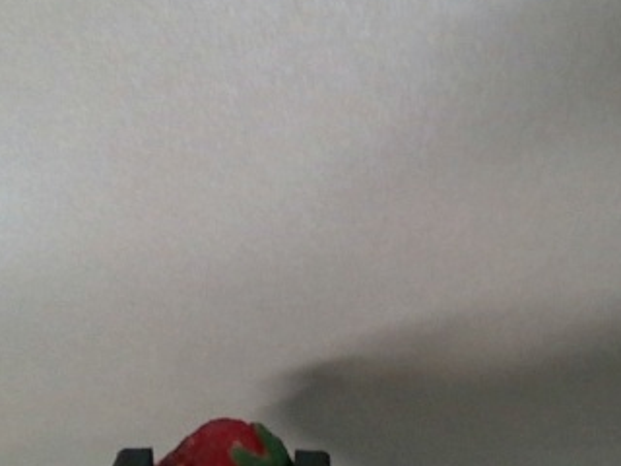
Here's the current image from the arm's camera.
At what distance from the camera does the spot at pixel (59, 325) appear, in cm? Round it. Approximately 22 cm
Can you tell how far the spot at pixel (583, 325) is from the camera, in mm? Approximately 158 mm
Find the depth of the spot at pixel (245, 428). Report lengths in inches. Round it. Approximately 6 in
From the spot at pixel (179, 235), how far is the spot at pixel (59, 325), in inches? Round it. Approximately 2 in
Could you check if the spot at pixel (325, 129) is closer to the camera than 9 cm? No
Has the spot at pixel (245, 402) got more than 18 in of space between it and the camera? No
